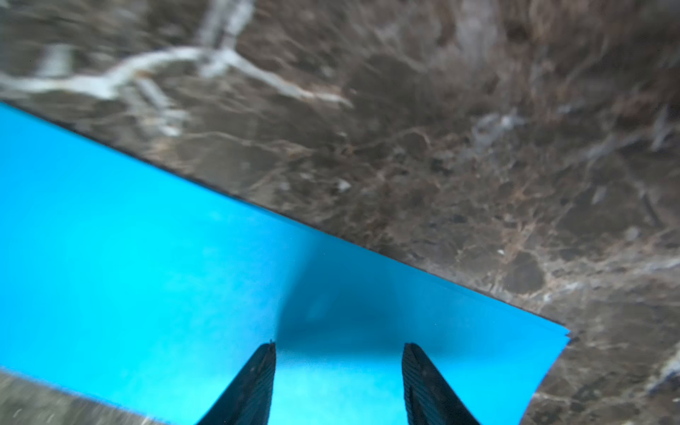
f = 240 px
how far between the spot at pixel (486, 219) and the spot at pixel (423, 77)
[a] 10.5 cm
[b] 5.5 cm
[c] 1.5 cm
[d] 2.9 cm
[b]

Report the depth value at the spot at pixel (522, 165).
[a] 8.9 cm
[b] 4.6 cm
[a]

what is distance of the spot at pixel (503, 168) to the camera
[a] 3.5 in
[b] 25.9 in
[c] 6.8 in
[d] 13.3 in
[a]

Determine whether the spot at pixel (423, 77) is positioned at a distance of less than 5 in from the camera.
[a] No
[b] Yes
[b]

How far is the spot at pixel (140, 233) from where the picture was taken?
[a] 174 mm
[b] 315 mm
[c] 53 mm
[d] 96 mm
[d]

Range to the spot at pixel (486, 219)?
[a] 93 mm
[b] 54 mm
[a]

